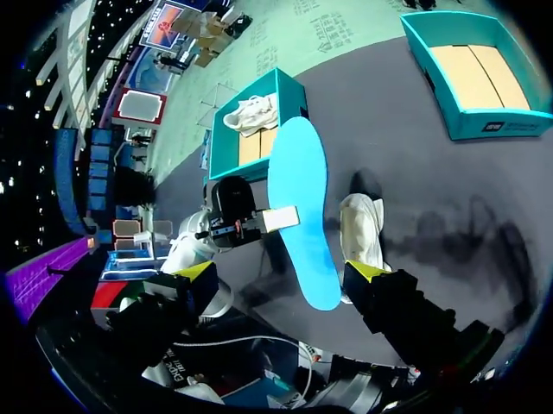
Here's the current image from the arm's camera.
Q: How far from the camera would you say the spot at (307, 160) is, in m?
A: 0.207
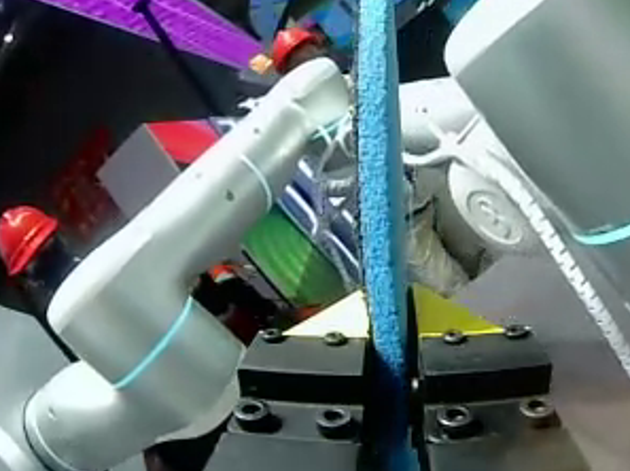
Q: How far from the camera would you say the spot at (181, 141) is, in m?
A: 5.786
